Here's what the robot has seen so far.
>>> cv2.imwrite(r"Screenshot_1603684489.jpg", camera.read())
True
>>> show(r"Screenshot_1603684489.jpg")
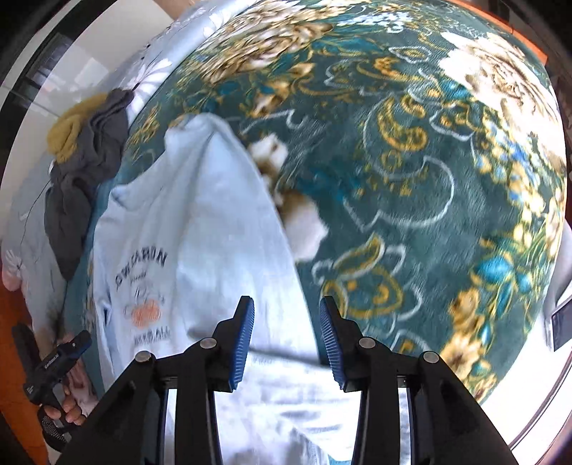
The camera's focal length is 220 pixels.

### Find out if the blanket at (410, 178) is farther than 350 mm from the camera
nope

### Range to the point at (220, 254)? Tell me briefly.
Looks like 177 mm.

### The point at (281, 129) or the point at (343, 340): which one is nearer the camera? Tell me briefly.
Closer: the point at (343, 340)

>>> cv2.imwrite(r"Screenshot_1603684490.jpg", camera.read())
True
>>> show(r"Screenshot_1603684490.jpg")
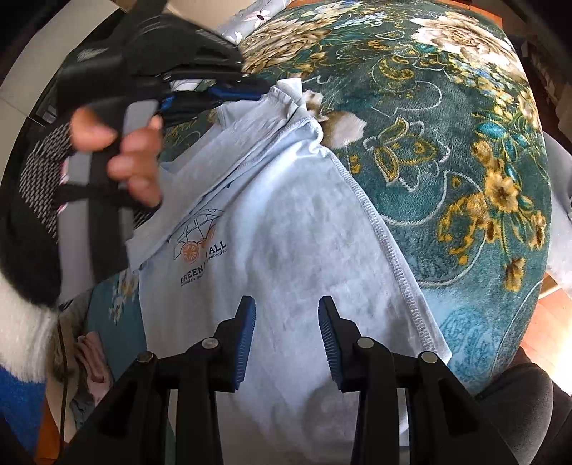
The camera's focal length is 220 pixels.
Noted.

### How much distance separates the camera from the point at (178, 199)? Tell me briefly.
About 286 mm.

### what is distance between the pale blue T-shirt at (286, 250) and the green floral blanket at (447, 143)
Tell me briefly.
182 mm

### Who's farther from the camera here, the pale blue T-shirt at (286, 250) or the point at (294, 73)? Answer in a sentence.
The point at (294, 73) is the farther one.

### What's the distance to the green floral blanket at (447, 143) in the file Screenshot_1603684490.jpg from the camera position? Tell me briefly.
Looks like 143 mm.

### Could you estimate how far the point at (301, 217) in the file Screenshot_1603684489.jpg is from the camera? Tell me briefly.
171 mm, roughly.

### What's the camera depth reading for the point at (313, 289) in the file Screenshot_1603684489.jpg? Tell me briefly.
Roughly 158 mm from the viewpoint.

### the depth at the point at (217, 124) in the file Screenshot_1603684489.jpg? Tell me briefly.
Roughly 219 mm from the viewpoint.

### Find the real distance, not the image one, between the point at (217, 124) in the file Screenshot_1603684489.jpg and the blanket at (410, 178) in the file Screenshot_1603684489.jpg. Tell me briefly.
Somewhere around 212 mm.

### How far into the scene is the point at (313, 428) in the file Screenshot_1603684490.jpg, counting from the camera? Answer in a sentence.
It's 133 mm away.

